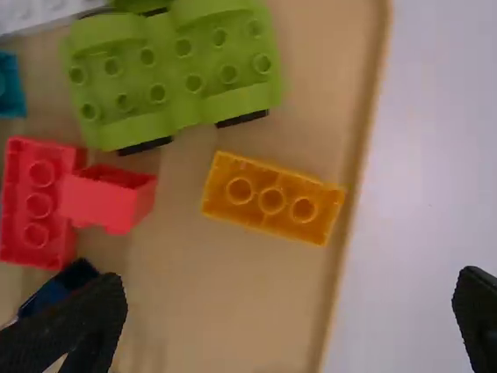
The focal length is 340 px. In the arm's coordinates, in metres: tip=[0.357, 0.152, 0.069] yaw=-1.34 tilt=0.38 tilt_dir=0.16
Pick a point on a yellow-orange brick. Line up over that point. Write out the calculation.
Yellow-orange brick: pixel (271, 201)
Where the gripper would land: (285, 221)
Offset right in the picture ≈ -0.007 m
Offset up in the picture ≈ 0.011 m
Picture right, in the arm's axes = (cos(yaw), sin(yaw)) = (cos(-1.34), sin(-1.34)) = (0.229, -0.973)
Picture up, in the arm's axes = (-sin(yaw), cos(yaw)) = (0.973, 0.229)
Move = offset right × picture right + offset up × picture up = -0.007 × (0.229, -0.973) + 0.011 × (0.973, 0.229) = (0.009, 0.009) m
Goal = tip + move = (0.357, 0.152) + (0.009, 0.009) = (0.366, 0.161) m
Length of the move = √(0.009² + 0.009²) = 0.013 m
Lined up before the move (within 0.02 m)? 0.013 < 0.02, so yes
